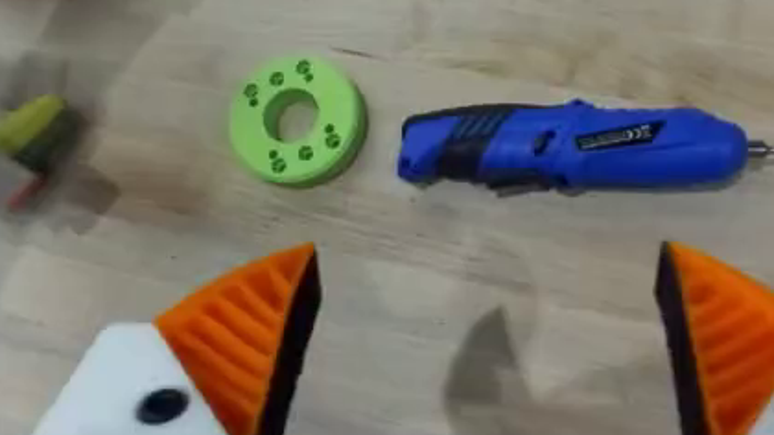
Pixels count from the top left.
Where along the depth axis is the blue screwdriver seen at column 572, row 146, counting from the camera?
15.2 inches

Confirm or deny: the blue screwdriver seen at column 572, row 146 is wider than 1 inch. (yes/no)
yes

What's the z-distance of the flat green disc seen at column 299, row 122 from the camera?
18.0 inches

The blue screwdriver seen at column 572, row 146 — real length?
8.0 inches

